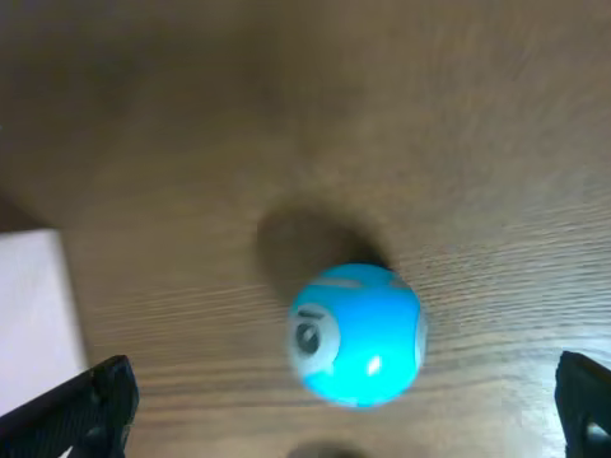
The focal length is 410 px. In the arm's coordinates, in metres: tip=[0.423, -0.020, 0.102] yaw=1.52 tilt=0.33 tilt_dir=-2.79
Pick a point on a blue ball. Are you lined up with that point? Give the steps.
Blue ball: at (357, 330)
Spot straight below the gripper: (357, 299)
Error right in the image ≈ 0.000 m
Error up in the image ≈ -0.010 m
Image right, in the arm's axes = (cos(yaw), sin(yaw)) = (cos(1.52), sin(1.52)) = (0.051, 0.999)
Image up, in the arm's axes = (-sin(yaw), cos(yaw)) = (-0.999, 0.051)
Move = error right · image right + error up · image up = 0.000 · (0.051, 0.999) + (-0.010) · (-0.999, 0.051) = (0.010, -0.001) m
Target = tip + move = (0.423, -0.020) + (0.010, -0.001) = (0.433, -0.021) m
Length of the move = √(0.010² + (-0.001)²) = 0.010 m
Lined up (within 0.02 m)? 0.010 < 0.02, so yes
